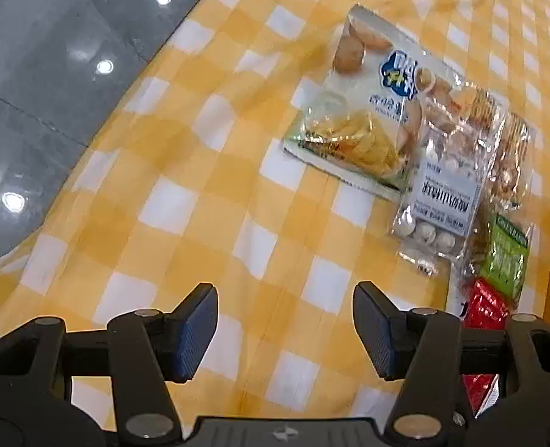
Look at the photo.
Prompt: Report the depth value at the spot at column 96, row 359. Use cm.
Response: approx. 9.2 cm

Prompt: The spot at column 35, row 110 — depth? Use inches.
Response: approx. 25.1 in

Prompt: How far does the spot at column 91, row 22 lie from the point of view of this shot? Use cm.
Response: approx. 72.5 cm

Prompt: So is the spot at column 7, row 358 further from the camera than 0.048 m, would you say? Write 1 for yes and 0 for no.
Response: 1

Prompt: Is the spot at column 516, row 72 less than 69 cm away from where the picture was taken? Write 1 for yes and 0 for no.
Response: 1

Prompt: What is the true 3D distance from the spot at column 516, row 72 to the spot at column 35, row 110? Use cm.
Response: approx. 68.0 cm

